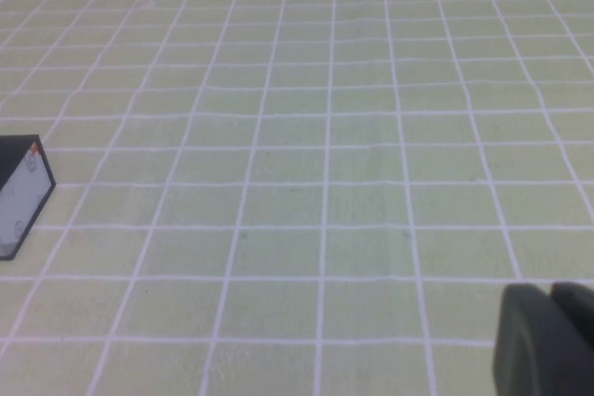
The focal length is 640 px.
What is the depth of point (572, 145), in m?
0.39
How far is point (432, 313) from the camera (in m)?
0.30
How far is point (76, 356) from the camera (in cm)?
29.4
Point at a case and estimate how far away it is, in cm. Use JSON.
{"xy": [8, 199], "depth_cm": 33.9}
